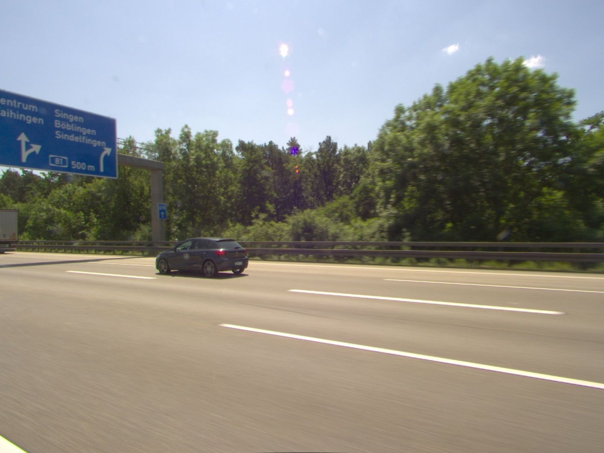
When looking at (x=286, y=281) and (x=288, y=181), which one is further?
(x=288, y=181)

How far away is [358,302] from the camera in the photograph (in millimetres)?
8351

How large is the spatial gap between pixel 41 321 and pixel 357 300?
20.5ft

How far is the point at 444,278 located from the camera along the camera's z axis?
1285 centimetres

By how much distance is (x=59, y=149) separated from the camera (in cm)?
2399

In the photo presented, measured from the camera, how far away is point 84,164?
25.4 metres

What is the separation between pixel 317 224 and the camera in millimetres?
27498

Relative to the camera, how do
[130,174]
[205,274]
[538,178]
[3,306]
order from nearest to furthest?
[3,306]
[205,274]
[538,178]
[130,174]

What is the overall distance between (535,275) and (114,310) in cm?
1401

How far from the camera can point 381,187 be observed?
100ft

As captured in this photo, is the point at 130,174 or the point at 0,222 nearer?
the point at 0,222

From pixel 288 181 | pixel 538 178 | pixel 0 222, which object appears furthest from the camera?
pixel 288 181

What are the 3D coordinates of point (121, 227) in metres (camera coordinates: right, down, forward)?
(-20.85, 0.05, 42.81)

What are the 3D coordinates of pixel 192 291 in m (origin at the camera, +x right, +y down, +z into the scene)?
(-2.97, 1.70, 10.02)

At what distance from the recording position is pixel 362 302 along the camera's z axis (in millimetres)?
8358

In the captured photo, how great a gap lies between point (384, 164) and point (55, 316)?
2394 centimetres

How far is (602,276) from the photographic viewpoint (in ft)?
44.1

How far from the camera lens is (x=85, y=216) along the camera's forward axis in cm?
5017

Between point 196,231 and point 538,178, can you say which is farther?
point 196,231

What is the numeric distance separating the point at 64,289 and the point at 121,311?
4367 mm

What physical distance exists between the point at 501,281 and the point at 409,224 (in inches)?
494

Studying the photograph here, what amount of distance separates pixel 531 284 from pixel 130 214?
129 ft

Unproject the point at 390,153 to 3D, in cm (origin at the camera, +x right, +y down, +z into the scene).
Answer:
(576, -457, 2421)
